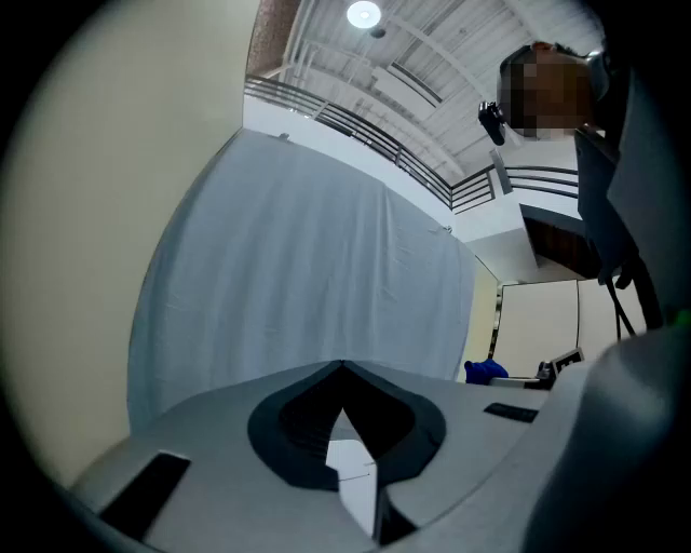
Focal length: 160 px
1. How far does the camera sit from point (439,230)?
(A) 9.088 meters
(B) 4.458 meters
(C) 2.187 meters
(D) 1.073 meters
D
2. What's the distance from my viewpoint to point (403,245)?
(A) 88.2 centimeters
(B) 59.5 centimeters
A
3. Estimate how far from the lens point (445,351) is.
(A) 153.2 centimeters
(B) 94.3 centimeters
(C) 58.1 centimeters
B
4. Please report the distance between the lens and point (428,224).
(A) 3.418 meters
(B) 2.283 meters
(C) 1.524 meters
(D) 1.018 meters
D
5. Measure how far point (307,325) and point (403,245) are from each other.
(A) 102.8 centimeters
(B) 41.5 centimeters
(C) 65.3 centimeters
C
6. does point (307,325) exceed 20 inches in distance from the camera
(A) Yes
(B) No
A
